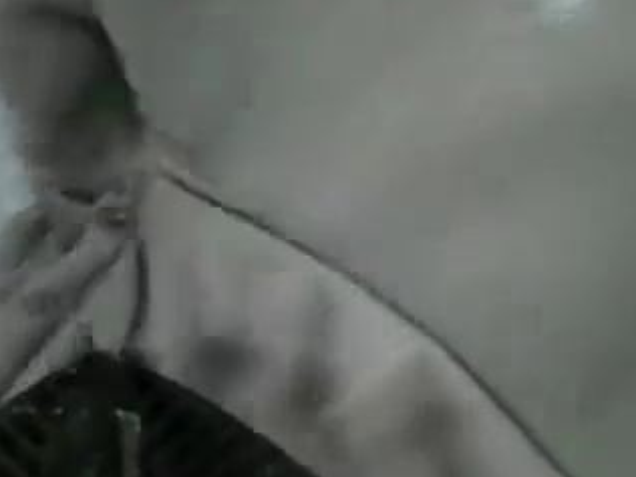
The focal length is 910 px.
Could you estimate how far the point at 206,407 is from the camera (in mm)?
121

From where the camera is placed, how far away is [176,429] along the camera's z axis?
0.117 metres

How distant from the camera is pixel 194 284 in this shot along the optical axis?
0.440ft

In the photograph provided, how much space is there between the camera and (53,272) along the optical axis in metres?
0.132

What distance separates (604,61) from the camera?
0.398ft

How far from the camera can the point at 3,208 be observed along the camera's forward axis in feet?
0.420

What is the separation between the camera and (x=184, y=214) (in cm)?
13.1
